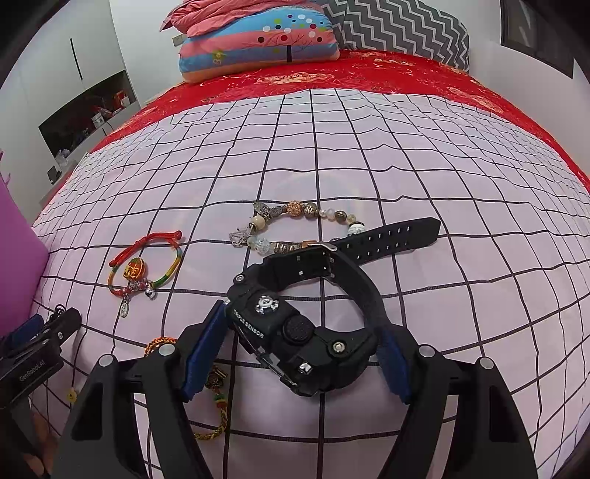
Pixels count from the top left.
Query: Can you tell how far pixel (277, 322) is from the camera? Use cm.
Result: 8.1 cm.
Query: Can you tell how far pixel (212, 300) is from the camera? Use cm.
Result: 12.3 cm.
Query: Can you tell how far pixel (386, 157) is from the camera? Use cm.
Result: 19.1 cm.
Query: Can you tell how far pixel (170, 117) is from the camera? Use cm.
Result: 35.9 cm.
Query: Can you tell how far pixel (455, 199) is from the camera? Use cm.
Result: 15.2 cm.
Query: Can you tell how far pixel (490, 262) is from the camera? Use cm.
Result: 11.4 cm.
